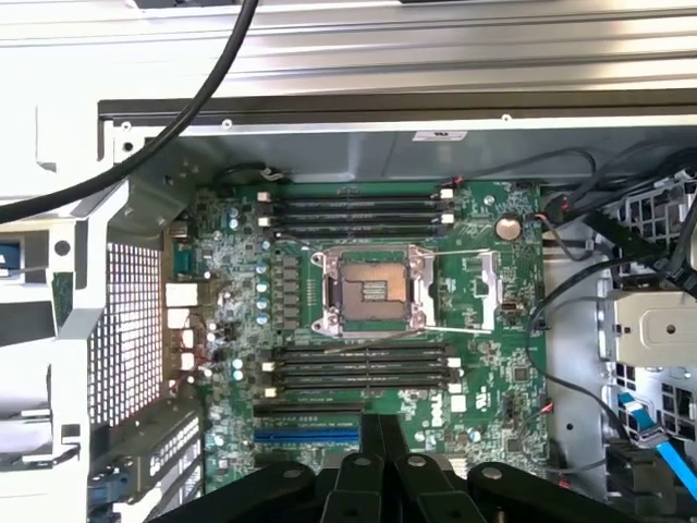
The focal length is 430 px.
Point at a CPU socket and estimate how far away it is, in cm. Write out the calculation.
Position in the image: (376, 296)
Opposite edges: (322, 293), (428, 290)
Size in the image = sqrt((428 - 322)**2 + (293 - 290)**2) = 106 px
Real size ~ 8.6 cm
Depth = focal length * real size / size in the image = 430 * 8.6 / 106 = 34.9 cm
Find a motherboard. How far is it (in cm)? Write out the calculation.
Position in the image: (354, 299)
Opposite edges: (196, 339), (525, 320)
Size in the image = sqrt((525 - 196)**2 + (339 - 320)**2) = 330 px
Real size ~ 27.3 cm
Depth = focal length * real size / size in the image = 430 * 27.3 / 330 = 35.6 cm
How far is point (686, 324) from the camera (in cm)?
27.2
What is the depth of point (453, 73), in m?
0.373
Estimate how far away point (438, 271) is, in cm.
35.7
